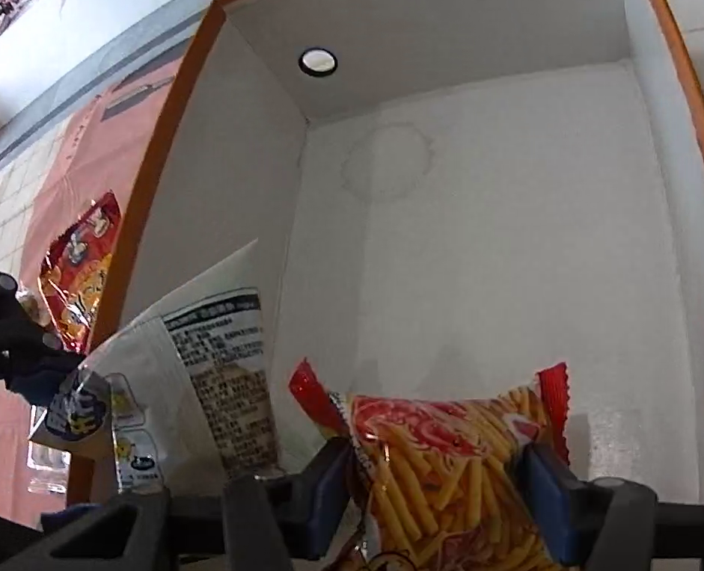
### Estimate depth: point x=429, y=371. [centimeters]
about 26.1 centimeters

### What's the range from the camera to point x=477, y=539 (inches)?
about 4.4 inches

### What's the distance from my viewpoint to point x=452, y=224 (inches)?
about 11.4 inches

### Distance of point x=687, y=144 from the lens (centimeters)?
about 16.4 centimeters

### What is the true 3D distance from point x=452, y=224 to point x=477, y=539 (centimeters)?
about 19.8 centimeters

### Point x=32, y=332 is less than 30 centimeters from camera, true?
yes

